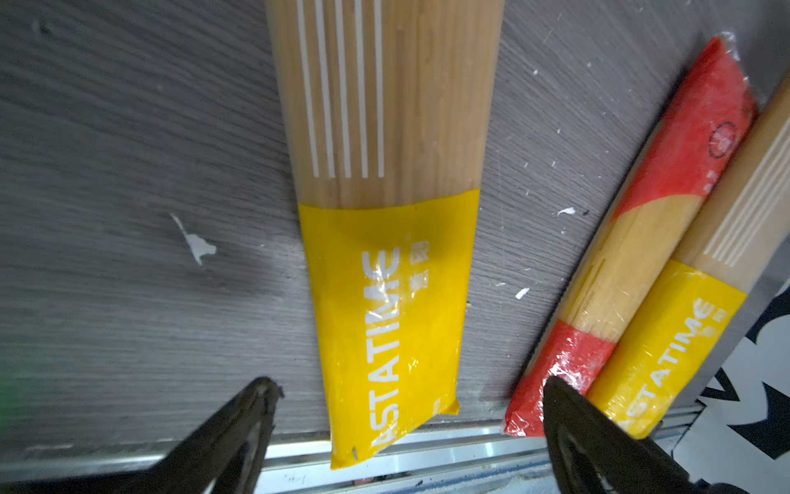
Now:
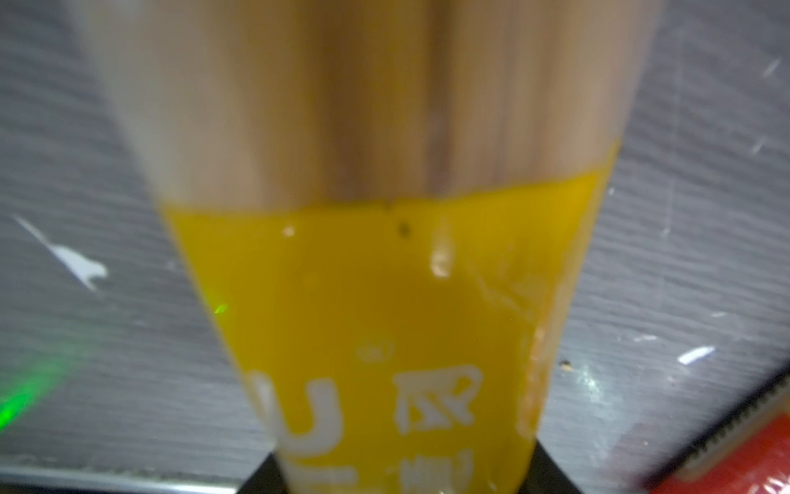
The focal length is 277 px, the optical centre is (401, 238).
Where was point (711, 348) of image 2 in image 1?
[528, 289]
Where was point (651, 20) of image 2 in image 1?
[488, 143]
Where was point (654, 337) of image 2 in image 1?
[504, 283]
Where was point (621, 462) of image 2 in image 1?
[498, 373]
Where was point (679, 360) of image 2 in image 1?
[516, 296]
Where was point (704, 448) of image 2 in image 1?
[533, 352]
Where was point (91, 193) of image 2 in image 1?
[230, 200]
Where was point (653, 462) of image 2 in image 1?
[513, 371]
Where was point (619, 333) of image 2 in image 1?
[489, 281]
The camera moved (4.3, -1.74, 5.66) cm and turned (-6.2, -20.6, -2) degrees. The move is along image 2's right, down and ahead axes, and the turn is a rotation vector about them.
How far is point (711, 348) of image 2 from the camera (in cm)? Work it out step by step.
Same point in image 1: (528, 289)
Lens distortion: small
Corrected for the turn = (528, 289) rotated by (6.2, 20.6, 2) degrees = (674, 276)
Disparity in y = 276 − 348 = -72 px
Pixels from centre = 276 − 238 = 38 px
Depth = (focal length × move down − pixels from centre × move ahead) ÷ disparity = (277 × (-1.74) − 38 × 5.66) ÷ (-72) = (-481.98 − 215.08) ÷ (-72) = -697.06 ÷ (-72) = 9.7 cm
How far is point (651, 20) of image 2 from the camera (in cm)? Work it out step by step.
Same point in image 1: (488, 143)
Lens distortion: small, but non-square pixels can throw off triangulation
Estimated depth ≈ 5.1 cm
